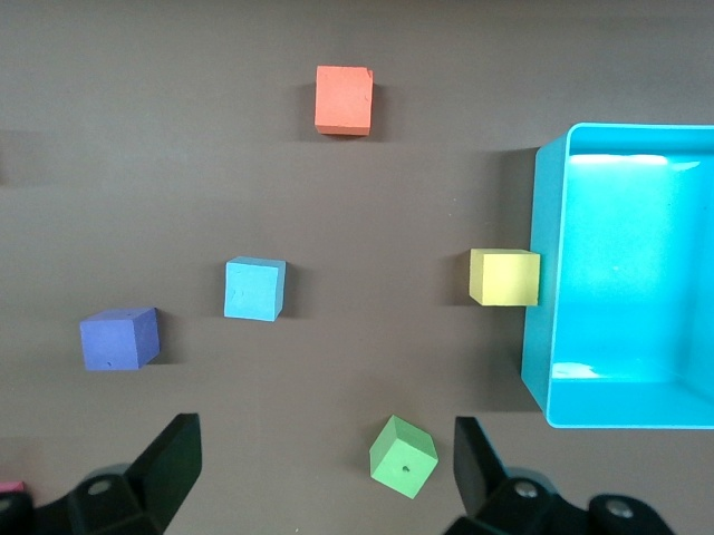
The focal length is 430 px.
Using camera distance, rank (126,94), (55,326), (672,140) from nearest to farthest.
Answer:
1. (672,140)
2. (126,94)
3. (55,326)

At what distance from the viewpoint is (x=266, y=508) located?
23.24 inches

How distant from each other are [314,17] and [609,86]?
36.0cm

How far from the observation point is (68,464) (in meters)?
0.579

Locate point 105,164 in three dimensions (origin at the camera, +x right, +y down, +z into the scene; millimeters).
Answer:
(-310, -128, 521)

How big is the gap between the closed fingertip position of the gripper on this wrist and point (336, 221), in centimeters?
38.9

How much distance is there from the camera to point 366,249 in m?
0.539

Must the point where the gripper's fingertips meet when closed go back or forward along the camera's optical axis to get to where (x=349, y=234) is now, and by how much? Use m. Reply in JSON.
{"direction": "forward", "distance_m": 0.372}

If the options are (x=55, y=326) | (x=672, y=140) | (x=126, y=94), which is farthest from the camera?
(x=55, y=326)

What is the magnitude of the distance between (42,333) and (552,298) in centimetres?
62.4

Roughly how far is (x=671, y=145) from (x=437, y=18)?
0.303m

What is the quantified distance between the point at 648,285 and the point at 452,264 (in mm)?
253

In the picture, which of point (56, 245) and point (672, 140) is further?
point (56, 245)

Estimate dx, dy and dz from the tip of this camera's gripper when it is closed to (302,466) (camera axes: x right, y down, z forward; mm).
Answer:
(-66, 207, 418)

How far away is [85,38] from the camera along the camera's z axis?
0.500m

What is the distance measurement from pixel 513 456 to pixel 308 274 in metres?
0.370

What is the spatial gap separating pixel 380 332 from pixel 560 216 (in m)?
0.251

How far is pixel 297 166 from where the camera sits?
1.717 ft

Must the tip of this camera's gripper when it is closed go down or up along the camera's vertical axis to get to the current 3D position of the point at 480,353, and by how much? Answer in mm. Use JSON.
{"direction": "down", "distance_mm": 50}

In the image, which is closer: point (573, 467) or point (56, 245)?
point (56, 245)

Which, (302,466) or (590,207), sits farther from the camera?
(302,466)

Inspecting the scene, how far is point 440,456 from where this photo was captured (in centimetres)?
58.1

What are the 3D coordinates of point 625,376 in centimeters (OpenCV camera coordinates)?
(34.9, 14.1, 56.2)

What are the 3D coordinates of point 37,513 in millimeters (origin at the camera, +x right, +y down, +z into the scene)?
(-78, 59, 103)

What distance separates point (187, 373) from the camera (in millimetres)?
562

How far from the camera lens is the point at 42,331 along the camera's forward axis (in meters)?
0.552

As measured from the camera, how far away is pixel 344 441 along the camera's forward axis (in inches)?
22.70
